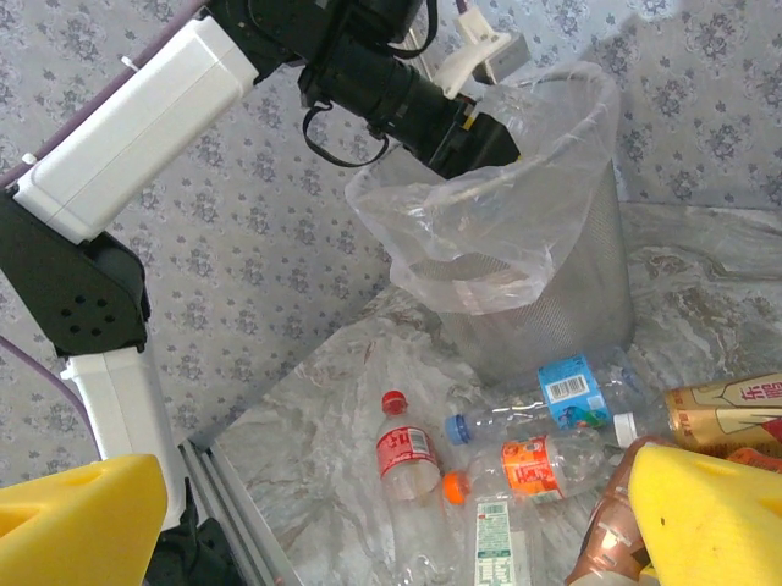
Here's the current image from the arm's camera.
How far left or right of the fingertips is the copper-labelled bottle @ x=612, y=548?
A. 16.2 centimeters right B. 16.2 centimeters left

A. 16.2 centimeters right

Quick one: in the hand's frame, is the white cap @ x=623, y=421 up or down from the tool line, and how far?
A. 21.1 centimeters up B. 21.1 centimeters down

B. 21.1 centimeters down

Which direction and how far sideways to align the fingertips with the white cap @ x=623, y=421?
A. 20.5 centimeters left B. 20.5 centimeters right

B. 20.5 centimeters right

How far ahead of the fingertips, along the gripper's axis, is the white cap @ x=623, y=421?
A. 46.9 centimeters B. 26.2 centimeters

B. 26.2 centimeters

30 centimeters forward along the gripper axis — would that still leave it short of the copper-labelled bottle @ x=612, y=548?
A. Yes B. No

B. No

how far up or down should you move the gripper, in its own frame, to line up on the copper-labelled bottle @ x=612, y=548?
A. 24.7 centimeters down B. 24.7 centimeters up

A. 24.7 centimeters down

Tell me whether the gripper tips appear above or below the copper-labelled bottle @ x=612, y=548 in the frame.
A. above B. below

A. above

